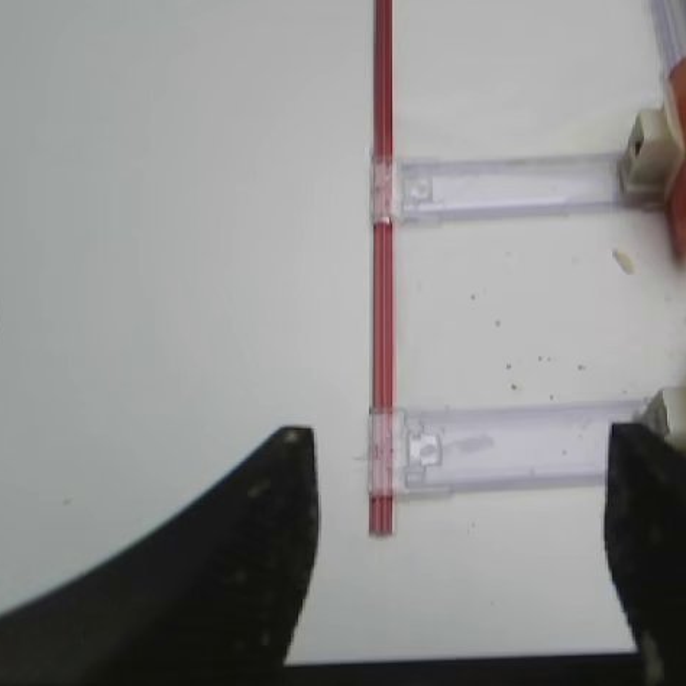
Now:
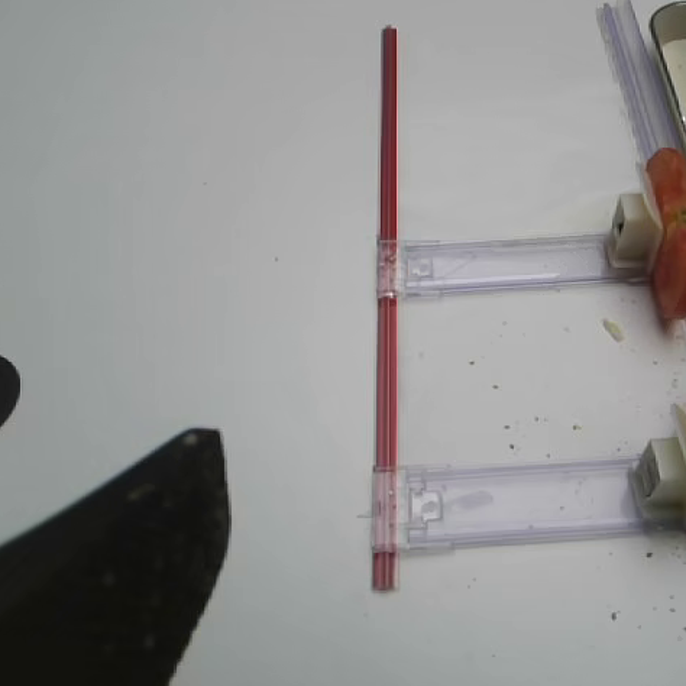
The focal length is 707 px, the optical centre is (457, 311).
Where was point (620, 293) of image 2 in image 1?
[633, 220]
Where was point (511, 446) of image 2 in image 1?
[513, 386]
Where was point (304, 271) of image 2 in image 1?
[292, 193]
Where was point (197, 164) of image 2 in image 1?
[170, 67]
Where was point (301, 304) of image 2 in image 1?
[290, 230]
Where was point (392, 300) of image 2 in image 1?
[388, 225]
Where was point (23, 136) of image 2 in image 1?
out of view
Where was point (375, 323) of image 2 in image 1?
[370, 251]
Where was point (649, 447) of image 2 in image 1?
[658, 396]
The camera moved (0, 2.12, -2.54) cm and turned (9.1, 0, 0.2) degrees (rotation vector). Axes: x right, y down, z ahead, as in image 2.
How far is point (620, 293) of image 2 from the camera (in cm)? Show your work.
In image 1: (633, 220)
Lens distortion: small
Corrected for the turn = (633, 220) rotated by (-9.1, 0, -0.2) degrees = (632, 332)
Disparity in y = 332 − 293 = 39 px
Pixels from centre = 332 − 311 = 21 px
Depth = (focal length × move down − pixels from centre × move ahead) / disparity = (707 × 2.12 − 21 × (-2.54)) / 39 = (1498.84 − (-53.34)) / 39 = 1552.18 / 39 = 39.8 cm
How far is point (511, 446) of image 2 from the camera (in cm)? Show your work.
In image 1: (513, 386)
Lens distortion: small
Corrected for the turn = (513, 386) rotated by (-9.1, 0, -0.2) degrees = (515, 502)
Disparity in y = 502 − 446 = 56 px
Pixels from centre = 502 − 311 = 191 px
Depth = (focal length × move down − pixels from centre × move ahead) / disparity = (707 × 2.12 − 191 × (-2.54)) / 56 = (1498.84 − (-485.14)) / 56 = 1983.98 / 56 = 35.4 cm
